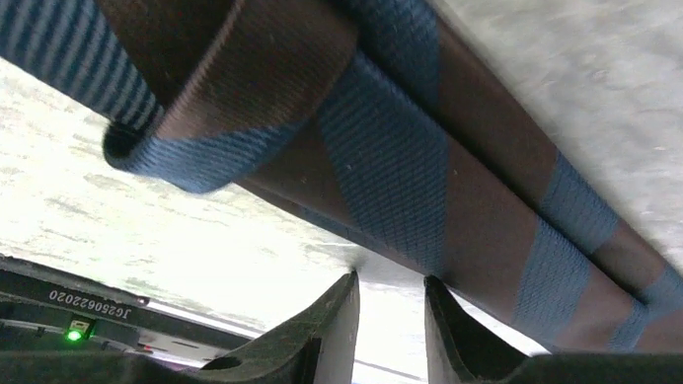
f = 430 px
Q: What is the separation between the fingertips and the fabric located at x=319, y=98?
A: 0.094 m
